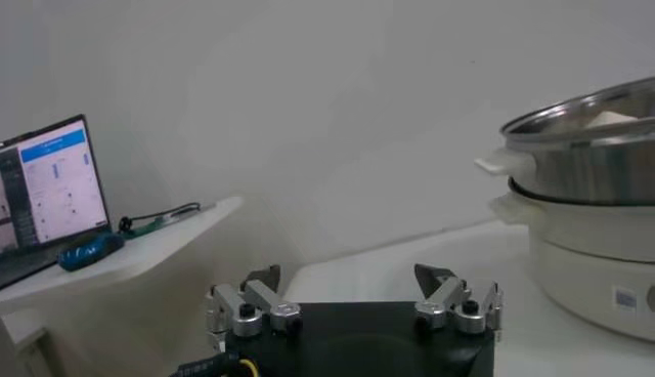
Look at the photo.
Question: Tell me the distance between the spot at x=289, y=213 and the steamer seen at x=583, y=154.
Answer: about 59.4 centimeters

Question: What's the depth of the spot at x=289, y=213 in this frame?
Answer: about 79.3 centimeters

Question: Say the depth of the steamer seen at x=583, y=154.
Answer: about 30.0 centimeters

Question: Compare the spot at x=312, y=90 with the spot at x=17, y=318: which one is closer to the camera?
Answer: the spot at x=312, y=90

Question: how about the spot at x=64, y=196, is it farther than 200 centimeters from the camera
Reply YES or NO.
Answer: NO

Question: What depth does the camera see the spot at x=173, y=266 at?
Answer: about 88.2 centimeters

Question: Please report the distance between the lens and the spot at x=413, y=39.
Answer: about 66.6 centimeters

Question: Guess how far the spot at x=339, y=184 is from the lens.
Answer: about 75.8 centimeters

